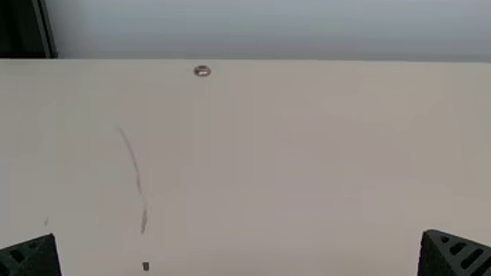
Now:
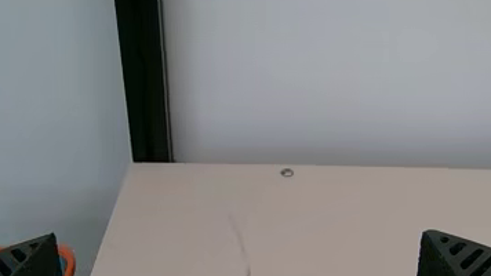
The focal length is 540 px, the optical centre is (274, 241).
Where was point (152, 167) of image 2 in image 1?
[19, 66]
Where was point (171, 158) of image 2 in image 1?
[49, 50]
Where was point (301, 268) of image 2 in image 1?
[217, 206]
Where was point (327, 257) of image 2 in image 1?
[251, 189]
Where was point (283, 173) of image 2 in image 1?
[197, 71]
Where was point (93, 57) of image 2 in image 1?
out of view
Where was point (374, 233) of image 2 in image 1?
[312, 153]
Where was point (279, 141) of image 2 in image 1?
[192, 26]
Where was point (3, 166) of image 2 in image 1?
out of view
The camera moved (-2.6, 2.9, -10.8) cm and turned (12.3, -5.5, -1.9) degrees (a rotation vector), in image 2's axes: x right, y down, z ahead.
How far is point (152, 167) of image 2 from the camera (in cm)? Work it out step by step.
Same point in image 1: (19, 66)
Lens distortion: small
With the camera's turn undone = (19, 66) rotated by (-12.3, 5.5, 1.9) degrees = (93, 185)
Shift in x = 93 - 152 = -59 px
Pixels from centre = 93 - 274 = -181 px
Depth = (focal length * move right - pixels from centre * move ahead) / shift = (540 * (-2.6) - (-181) * (-10.8)) / (-59) = (-1404 - 1954.8) / (-59) = -3358.8 / (-59) = 56.9 cm
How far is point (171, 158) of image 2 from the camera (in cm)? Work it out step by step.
Same point in image 1: (49, 50)
Lens distortion: small
With the camera's turn undone = (49, 50) rotated by (-12.3, 5.5, 1.9) degrees = (121, 171)
Shift in x = 121 - 171 = -50 px
Pixels from centre = 121 - 274 = -153 px
Depth = (focal length * move right - pixels from centre * move ahead) / shift = (540 * (-2.6) - (-153) * (-10.8)) / (-50) = (-1404 - 1652.4) / (-50) = -3056.4 / (-50) = 61.1 cm
